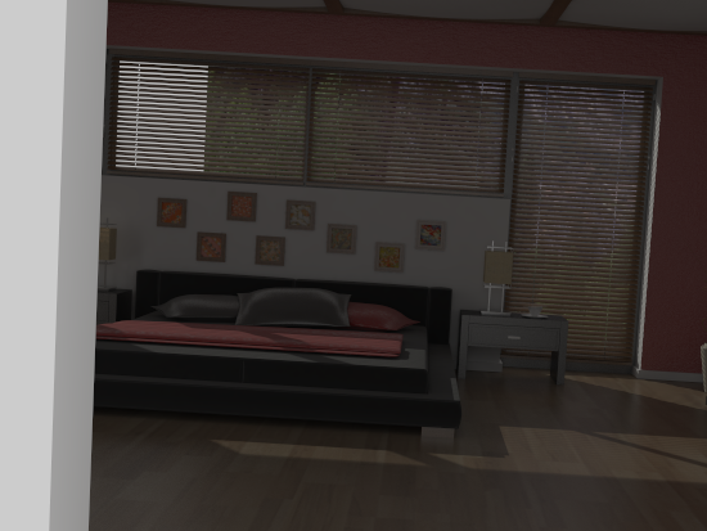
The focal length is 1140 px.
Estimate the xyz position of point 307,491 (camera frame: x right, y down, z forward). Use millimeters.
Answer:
(-174, 863, 4329)

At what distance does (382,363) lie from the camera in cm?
575

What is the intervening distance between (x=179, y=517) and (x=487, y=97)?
496cm

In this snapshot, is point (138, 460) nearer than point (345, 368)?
Yes

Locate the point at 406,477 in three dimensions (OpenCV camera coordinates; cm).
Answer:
(22, 87, 463)

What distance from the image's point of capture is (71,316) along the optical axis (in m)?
1.70

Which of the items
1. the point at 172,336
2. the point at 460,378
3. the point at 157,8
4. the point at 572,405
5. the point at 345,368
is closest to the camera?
the point at 345,368

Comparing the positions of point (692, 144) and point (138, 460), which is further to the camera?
point (692, 144)

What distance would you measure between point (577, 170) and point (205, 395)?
3.67 m

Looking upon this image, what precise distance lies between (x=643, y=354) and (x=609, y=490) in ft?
11.5

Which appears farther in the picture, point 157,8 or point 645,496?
point 157,8

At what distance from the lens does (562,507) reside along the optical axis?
4280 millimetres

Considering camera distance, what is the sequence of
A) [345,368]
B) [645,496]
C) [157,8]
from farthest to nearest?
[157,8], [345,368], [645,496]

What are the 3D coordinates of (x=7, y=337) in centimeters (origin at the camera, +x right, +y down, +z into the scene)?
(-49, 10, 163)

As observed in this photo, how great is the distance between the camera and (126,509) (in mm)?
3960

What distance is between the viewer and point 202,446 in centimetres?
502

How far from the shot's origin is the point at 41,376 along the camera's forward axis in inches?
64.4

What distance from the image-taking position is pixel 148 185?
26.2ft

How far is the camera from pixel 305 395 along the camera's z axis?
5.51 meters

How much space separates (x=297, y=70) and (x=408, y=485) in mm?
4328

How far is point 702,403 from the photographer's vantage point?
6.98 metres

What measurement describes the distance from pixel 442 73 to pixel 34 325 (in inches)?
265

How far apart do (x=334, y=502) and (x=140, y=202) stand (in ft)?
13.9
